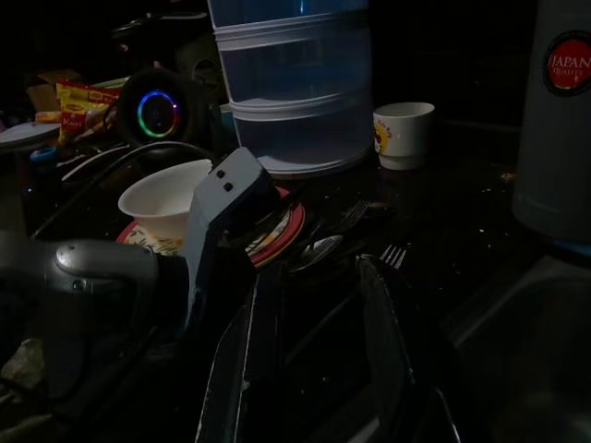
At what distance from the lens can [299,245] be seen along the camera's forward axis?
0.383 metres

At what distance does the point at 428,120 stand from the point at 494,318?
29.1 cm

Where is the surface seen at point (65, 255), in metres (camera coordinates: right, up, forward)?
(-0.132, -0.023, 0.212)

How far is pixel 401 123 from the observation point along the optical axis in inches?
19.77

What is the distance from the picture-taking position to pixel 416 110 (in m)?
0.546

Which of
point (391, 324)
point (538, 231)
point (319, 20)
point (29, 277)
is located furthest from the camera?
point (319, 20)

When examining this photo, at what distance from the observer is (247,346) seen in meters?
0.071

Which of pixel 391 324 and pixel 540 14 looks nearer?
pixel 391 324

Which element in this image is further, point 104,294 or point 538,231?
point 538,231

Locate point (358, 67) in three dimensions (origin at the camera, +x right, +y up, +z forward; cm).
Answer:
(9.4, 21.3, 53.4)

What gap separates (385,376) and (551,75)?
0.329 metres

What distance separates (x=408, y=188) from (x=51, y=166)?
73.6 centimetres

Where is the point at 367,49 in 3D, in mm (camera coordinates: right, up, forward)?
(106, 238, 529)

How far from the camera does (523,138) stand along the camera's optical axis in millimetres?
352

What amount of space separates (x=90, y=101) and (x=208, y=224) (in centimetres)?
87.0

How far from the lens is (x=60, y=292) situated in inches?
8.01

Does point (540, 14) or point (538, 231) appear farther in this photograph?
point (538, 231)

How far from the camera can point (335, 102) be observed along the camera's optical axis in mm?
512

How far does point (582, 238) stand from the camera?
1.109 feet

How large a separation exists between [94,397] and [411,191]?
406mm

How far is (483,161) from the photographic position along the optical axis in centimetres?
53.8

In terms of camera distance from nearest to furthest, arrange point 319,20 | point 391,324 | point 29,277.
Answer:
point 391,324 < point 29,277 < point 319,20

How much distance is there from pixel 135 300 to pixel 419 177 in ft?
1.363
